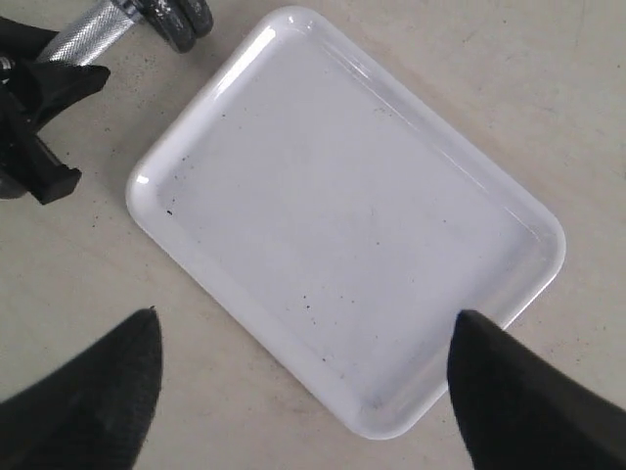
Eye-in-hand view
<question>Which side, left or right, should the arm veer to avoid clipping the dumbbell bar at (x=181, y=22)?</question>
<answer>Right</answer>
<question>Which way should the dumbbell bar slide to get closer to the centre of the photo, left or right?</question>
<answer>Right</answer>
